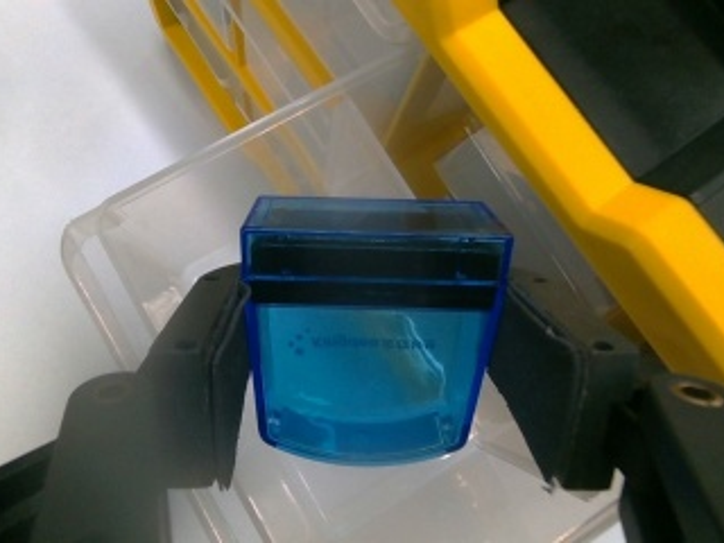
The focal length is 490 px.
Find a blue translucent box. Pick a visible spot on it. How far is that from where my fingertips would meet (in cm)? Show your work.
Where the fingertips would meet: at (364, 299), depth ≈ 11.2 cm
Blue translucent box: at (374, 274), depth ≈ 8.5 cm
Ahead = object depth − fingertip depth = 8.5 − 11.2 = -2.7 cm
Right of the fingertips ≈ 0.0 cm
Down from the fingertips ≈ -0.6 cm
Straight-line distance = √(ahead² + right² + down²) = √((-2.7)² + 0.0² + (-0.6)²) = 2.8 cm
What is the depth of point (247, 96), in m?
0.32
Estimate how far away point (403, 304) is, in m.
0.09
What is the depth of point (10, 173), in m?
0.41
